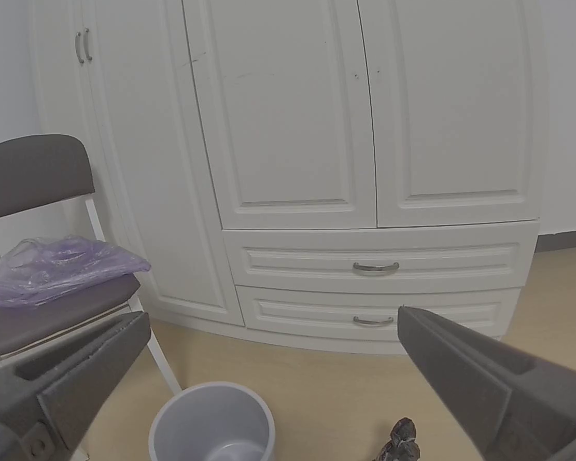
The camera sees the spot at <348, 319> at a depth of 75.7 cm.
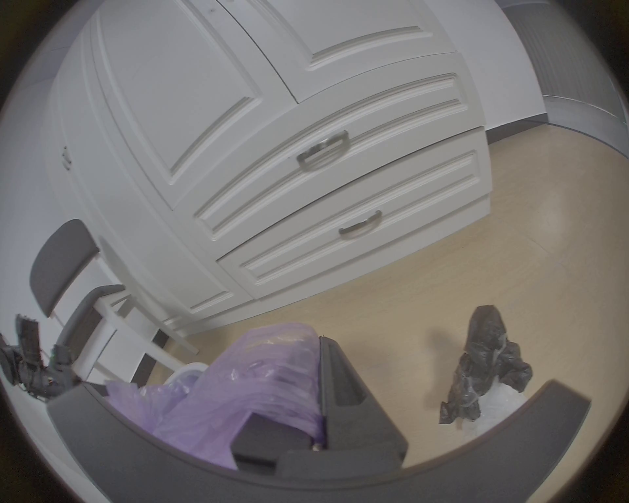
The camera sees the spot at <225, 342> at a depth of 57.0 cm.
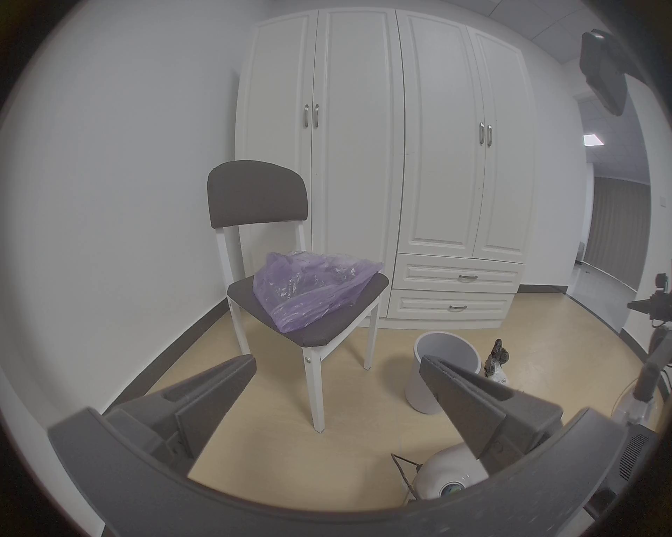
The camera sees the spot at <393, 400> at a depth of 56.9 cm.
